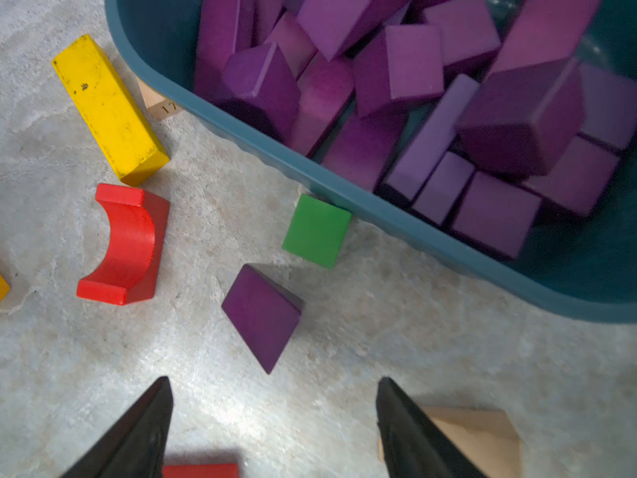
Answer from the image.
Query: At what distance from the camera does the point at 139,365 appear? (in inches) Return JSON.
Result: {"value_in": 5.5}
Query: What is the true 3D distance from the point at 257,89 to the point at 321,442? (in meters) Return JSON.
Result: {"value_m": 0.165}
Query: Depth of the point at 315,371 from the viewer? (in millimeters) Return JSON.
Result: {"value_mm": 146}
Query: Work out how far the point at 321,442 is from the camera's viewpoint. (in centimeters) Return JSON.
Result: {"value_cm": 14.3}
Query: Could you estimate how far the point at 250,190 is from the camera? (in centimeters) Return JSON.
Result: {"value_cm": 15.3}
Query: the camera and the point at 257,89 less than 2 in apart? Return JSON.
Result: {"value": false}
